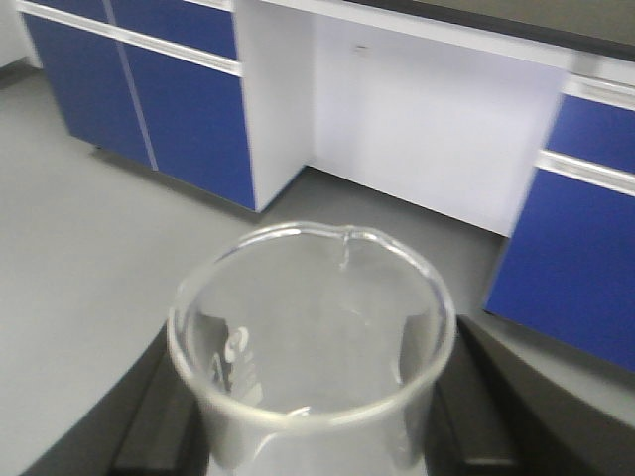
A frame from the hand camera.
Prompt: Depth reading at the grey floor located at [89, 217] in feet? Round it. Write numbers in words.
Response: Five feet.

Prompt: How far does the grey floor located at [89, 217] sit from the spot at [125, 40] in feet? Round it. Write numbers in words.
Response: Two feet.

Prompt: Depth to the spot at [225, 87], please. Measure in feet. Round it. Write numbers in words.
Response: Four feet.

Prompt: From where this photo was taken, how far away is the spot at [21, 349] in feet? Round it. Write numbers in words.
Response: Four feet.

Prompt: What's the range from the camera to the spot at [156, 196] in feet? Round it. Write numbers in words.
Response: Five feet.

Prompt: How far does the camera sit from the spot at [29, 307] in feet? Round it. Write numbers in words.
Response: Four feet.

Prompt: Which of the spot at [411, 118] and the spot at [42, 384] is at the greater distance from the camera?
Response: The spot at [411, 118].

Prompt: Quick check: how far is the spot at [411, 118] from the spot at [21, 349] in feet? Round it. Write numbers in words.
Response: Four feet.

